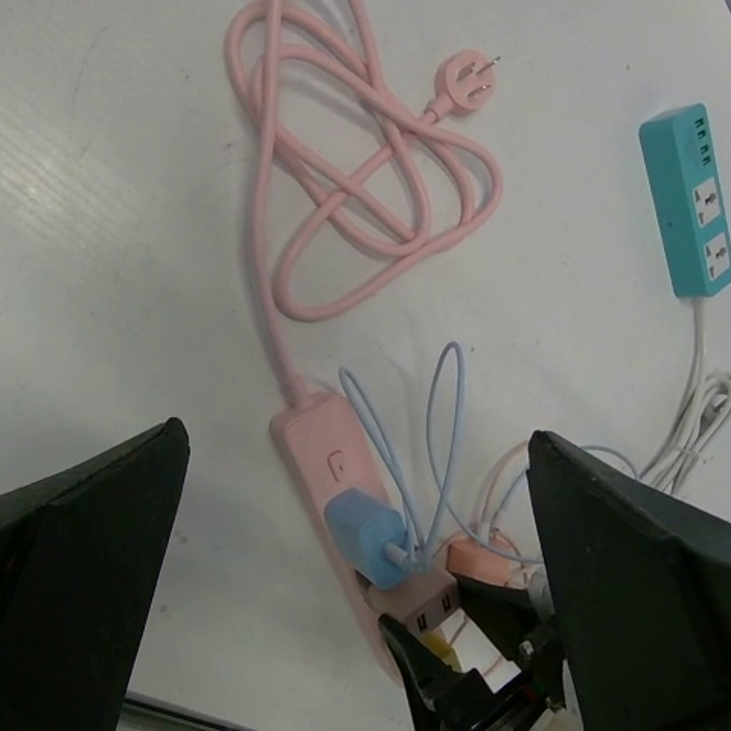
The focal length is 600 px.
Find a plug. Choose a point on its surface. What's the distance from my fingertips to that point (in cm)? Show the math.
Where the fingertips would meet: at (356, 440), depth ≈ 14.9 cm
Plug: at (465, 84), depth ≈ 37.4 cm
Forward = object depth - fingertip depth = 37.4 - 14.9 = 22.5 cm
Right of the fingertips ≈ 6.0 cm
Down from the fingertips ≈ -19.7 cm
Straight-line distance = √(forward² + right² + down²) = √(22.5² + 6.0² + (-19.7)²) = 30.5 cm
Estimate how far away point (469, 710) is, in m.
0.221
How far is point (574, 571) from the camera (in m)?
0.113
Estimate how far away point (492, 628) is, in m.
0.316
